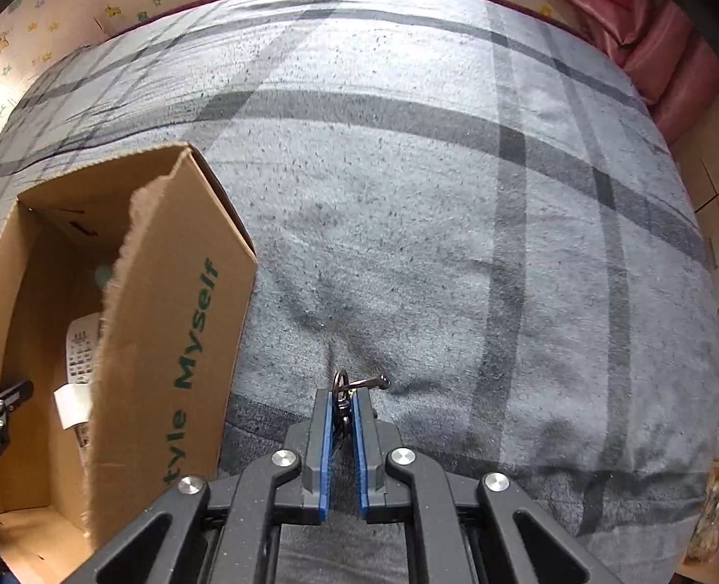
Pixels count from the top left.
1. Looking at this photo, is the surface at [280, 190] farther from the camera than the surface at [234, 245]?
Yes
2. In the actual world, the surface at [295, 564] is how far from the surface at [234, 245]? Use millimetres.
Roughly 211 mm in a straight line.
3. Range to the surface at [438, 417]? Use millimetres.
It's roughly 173 mm from the lens.
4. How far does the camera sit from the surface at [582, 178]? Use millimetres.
The depth is 239 mm.
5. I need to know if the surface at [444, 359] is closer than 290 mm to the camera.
Yes
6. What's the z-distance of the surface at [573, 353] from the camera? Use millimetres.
180 mm or so.
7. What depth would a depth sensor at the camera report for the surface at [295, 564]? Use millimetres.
Roughly 137 mm from the viewpoint.
